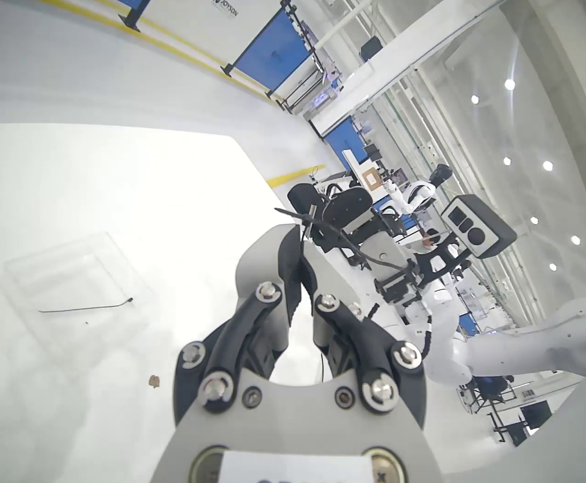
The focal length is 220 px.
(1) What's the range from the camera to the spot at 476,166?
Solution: 15.9 feet
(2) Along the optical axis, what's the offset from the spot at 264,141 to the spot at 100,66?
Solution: -5.1 feet
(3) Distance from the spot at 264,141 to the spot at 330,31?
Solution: 10.7 feet
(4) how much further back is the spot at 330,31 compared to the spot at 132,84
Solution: 8.7 feet
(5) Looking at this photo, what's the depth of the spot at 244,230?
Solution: 1.7 feet
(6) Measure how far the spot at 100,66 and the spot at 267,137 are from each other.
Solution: 6.3 feet
